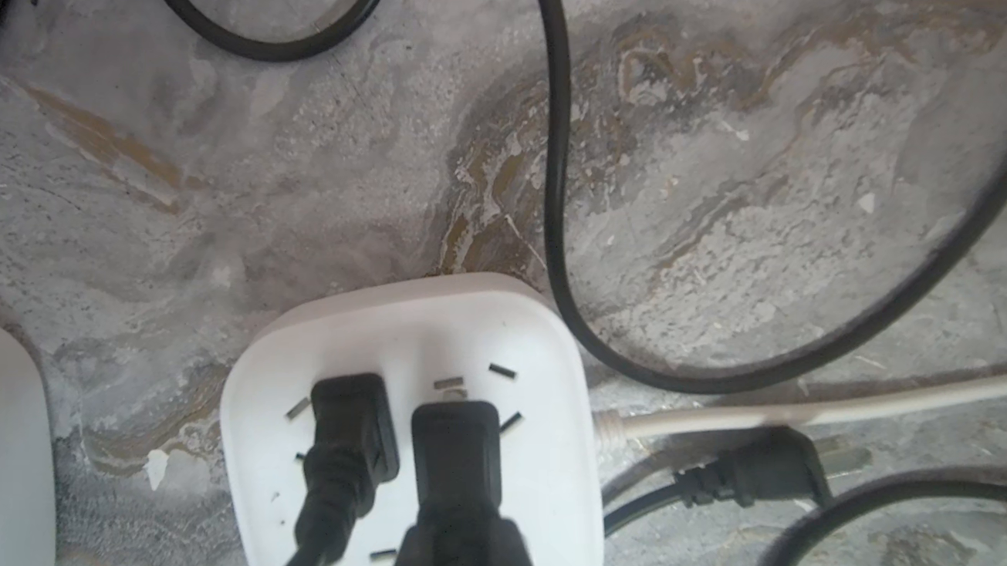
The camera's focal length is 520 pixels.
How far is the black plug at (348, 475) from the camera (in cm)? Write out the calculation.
Real span ≈ 3.9 cm
Opposite edges: (339, 558), (361, 374)
Span in the image = √((361 - 339)² + (558 - 374)²) = 185 px
Depth = focal length · real span / span in the image = 520 · 3.9 / 185 = 11.0 cm
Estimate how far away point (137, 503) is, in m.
0.165
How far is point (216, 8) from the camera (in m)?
0.146
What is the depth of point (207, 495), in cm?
16.5
